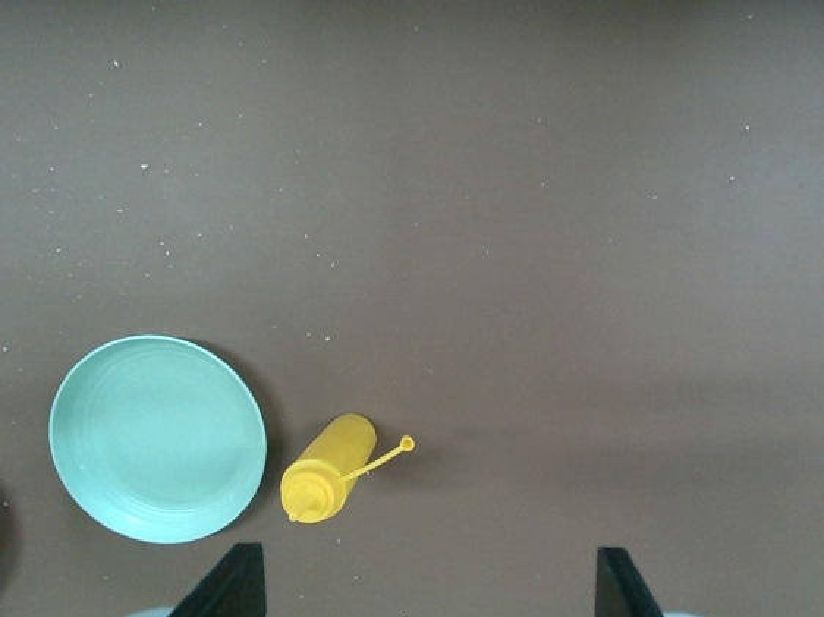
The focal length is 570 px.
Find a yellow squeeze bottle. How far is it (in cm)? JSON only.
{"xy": [317, 482], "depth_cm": 40.0}
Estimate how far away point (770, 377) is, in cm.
54.4
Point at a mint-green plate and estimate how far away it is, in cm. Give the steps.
Position in the image: (157, 440)
Endpoints: (80, 361), (235, 516)
Apparent size = sqrt((235 - 80)^2 + (516 - 361)^2) = 219 px
Actual size ≈ 19.7 cm
Depth = focal length * actual size / apparent size = 570 * 19.7 / 219 = 51.3 cm
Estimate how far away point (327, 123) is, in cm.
50.3
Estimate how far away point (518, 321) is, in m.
0.531
